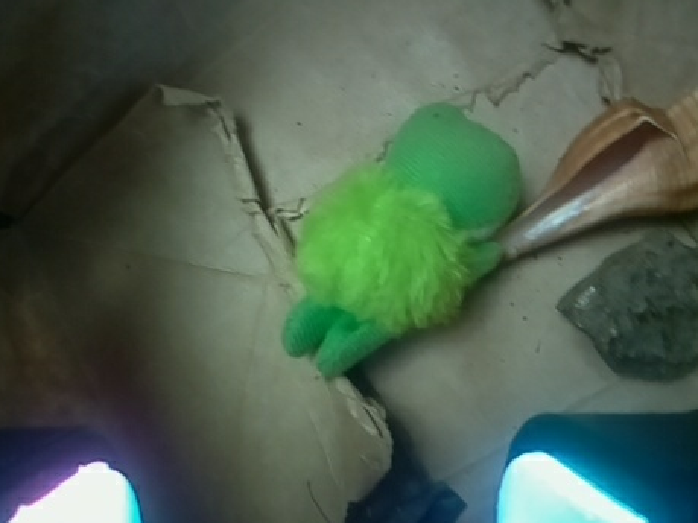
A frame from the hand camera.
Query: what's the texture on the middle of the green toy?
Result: It's fluffy, like long soft fur.
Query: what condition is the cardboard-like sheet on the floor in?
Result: Torn, with ragged edges
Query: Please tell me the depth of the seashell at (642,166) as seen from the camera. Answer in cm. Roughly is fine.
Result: 12 centimeters
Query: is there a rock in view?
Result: Yes, on the right side
